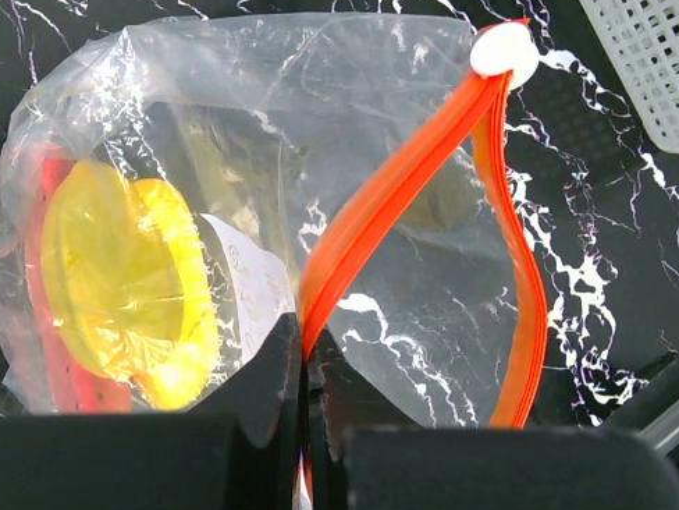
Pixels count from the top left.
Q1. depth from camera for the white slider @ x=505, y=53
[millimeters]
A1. Approximately 133 mm.

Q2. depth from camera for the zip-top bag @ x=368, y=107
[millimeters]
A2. Approximately 370 mm.

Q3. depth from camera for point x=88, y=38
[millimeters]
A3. Approximately 306 mm.

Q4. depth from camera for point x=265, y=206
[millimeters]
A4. Approximately 357 mm.

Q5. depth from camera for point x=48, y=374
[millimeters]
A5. Approximately 298 mm.

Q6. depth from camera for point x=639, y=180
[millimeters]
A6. Approximately 401 mm.

